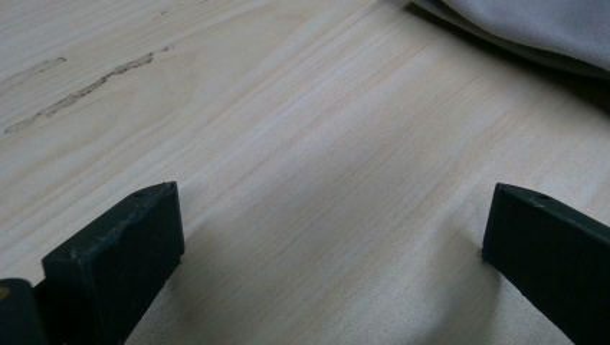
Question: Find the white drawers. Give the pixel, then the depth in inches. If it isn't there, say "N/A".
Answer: N/A

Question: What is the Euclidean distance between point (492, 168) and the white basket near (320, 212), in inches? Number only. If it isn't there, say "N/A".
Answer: N/A

